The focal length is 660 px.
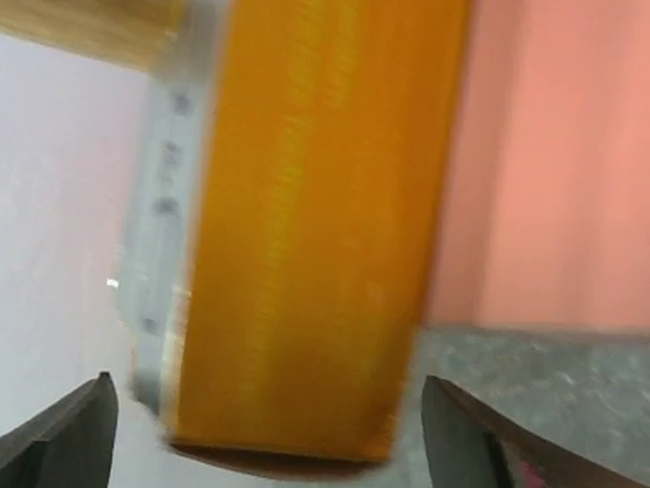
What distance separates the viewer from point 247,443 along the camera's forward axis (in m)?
0.10

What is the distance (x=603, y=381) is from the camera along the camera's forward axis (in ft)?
1.04

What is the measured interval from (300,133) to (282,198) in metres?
0.01

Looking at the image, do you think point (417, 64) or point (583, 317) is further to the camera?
point (417, 64)

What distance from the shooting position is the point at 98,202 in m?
0.69

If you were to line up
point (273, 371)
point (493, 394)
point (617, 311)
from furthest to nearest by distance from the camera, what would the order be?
point (493, 394)
point (273, 371)
point (617, 311)

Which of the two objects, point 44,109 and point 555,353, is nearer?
point 555,353

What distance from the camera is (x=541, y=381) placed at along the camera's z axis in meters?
0.35

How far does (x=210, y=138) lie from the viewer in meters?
0.10

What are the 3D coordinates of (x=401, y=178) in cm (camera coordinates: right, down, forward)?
(1.2, -1.0, 10.3)

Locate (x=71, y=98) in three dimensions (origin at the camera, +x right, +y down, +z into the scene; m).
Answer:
(-0.270, -0.154, 0.691)

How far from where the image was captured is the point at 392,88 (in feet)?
0.34

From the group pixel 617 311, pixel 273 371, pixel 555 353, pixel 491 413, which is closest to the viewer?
pixel 617 311

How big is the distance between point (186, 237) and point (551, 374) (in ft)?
0.97

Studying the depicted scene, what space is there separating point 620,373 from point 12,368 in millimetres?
572

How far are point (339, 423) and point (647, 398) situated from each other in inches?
9.52

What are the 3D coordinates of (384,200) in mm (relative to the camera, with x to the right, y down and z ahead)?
(9, -6, 102)

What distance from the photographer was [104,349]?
2.239ft

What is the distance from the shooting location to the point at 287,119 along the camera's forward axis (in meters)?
0.10

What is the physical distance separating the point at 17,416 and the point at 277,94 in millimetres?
655

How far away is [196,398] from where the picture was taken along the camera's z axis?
3.65 inches

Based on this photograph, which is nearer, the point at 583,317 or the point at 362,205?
the point at 583,317

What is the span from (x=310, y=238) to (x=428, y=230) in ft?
0.06
